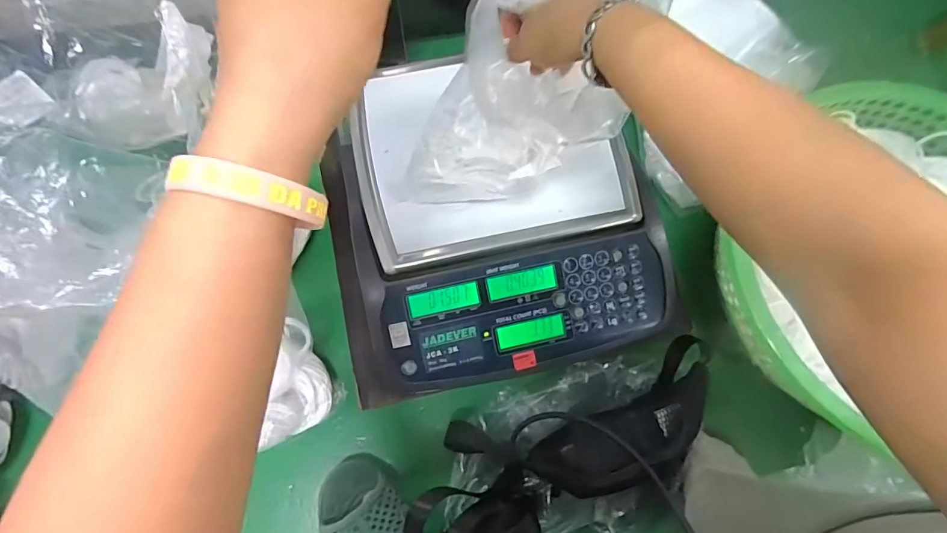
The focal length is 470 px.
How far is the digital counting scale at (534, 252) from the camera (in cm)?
52.4
